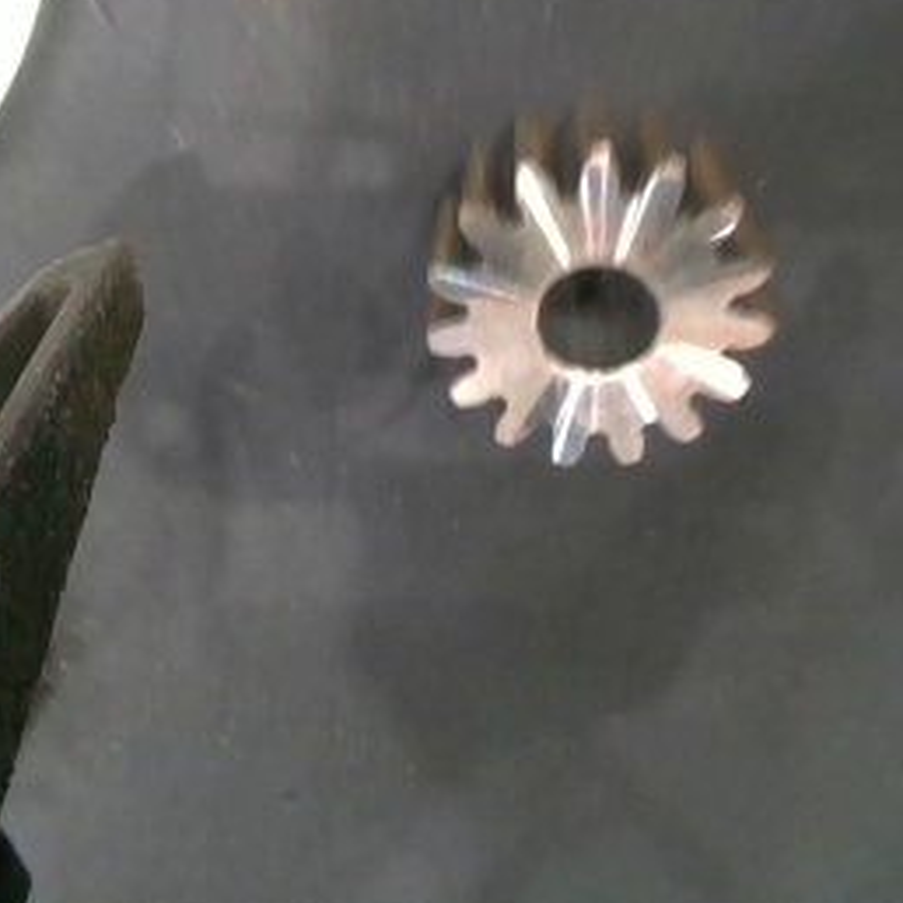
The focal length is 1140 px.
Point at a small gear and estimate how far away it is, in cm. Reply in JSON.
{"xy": [600, 323], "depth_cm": 14.5}
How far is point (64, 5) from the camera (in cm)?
14.8
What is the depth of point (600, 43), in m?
0.148
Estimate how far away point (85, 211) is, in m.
0.161
